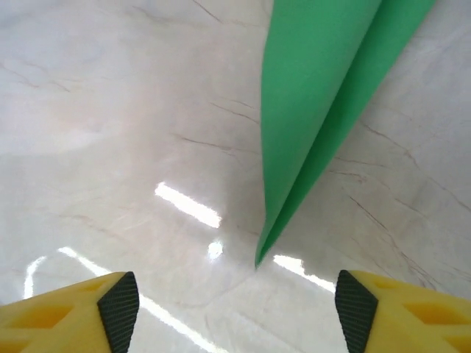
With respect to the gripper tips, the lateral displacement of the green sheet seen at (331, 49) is 3.1 cm right.
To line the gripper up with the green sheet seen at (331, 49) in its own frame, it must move 6.9 cm up.
